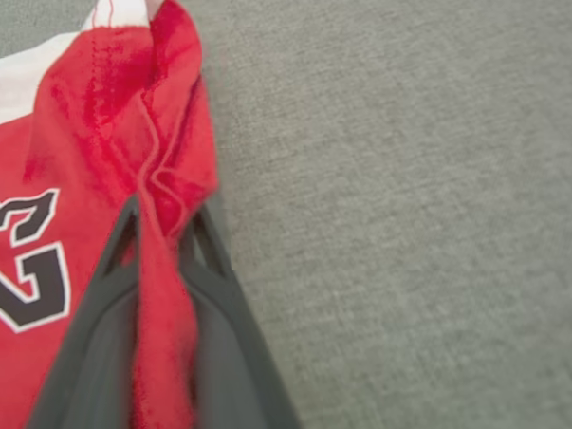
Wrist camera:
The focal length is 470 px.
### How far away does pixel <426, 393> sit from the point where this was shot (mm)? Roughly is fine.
105 mm

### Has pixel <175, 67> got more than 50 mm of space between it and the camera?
yes

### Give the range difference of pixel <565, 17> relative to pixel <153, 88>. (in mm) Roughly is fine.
44 mm

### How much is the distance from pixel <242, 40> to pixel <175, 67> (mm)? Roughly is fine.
47 mm

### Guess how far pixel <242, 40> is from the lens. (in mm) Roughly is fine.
166 mm

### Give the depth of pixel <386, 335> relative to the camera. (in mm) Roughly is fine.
111 mm

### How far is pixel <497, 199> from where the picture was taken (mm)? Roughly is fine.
128 mm

